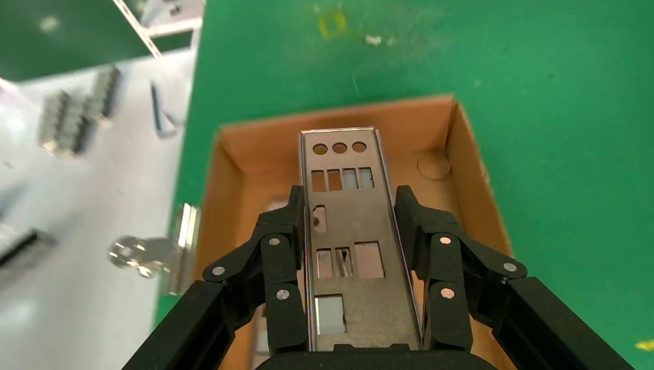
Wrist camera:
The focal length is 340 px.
Between pixel (470, 255) and pixel (79, 173), which is further from where the shot was taken? Answer: Pixel (79, 173)
How far off is pixel (591, 210) from whoever took this picture? No need to be exact. Answer: 25 centimetres
Estimate the distance between the camera and pixel (100, 354). No need to be exact. Answer: 30 centimetres
Work out how far pixel (79, 163) is from the camera's viewpoint. No need to be exact. Answer: 42 centimetres
So how far away from us is pixel (557, 28) in this picture? No need to be exact. Answer: 34 centimetres
Depth of pixel (637, 280) from the viewer? No need to be exact. Answer: 22 centimetres
In the actual world, pixel (557, 28) is how far from pixel (79, 173)? No need to be exact. Answer: 57 centimetres
Please estimate how far pixel (100, 354) lies from pixel (591, 210). No need to be exact. Answer: 43 centimetres
